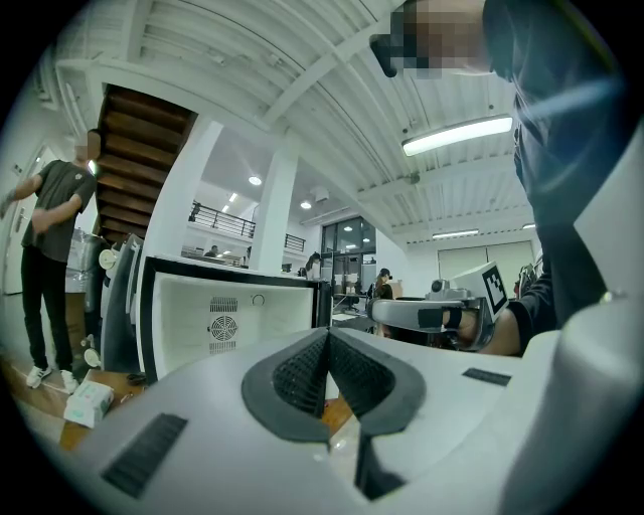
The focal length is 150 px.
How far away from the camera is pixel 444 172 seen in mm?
1743

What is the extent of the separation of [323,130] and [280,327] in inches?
80.79

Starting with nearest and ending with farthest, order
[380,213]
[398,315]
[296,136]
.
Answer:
1. [398,315]
2. [296,136]
3. [380,213]

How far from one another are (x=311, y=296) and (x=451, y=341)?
15.14 inches

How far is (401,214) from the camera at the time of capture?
11.231 ft

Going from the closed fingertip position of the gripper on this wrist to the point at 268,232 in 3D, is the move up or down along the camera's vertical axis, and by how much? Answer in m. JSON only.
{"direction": "up", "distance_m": 0.247}

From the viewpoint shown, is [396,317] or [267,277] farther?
[267,277]

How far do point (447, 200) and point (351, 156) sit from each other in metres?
2.272

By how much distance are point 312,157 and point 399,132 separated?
1136 millimetres

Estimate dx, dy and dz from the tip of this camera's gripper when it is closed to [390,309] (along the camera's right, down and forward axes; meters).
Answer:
(0.062, 0.004, 0.038)

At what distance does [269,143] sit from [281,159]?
0.293 metres

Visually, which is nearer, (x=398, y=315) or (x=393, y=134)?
(x=398, y=315)

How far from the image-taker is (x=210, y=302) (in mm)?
399

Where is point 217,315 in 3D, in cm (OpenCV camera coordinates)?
(-34.3, 19.2, 41.1)

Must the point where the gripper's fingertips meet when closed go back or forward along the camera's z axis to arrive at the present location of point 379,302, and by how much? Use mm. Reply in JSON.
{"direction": "forward", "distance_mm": 51}

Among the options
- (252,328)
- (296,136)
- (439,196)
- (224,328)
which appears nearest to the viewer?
(224,328)

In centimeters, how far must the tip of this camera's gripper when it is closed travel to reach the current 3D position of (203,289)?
46.9

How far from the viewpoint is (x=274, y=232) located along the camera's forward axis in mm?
1274

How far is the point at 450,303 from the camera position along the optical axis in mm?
128

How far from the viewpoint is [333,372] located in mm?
94

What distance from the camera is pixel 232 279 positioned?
29.0cm

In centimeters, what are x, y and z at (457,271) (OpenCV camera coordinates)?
(431.9, 50.2, 400.3)

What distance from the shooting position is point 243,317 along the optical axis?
47.9 cm

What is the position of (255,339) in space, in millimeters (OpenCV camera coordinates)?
(-262, 317, 501)

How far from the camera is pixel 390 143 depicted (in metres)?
1.589

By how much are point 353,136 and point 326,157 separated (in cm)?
51.5

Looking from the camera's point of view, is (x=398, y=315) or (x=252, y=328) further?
(x=252, y=328)
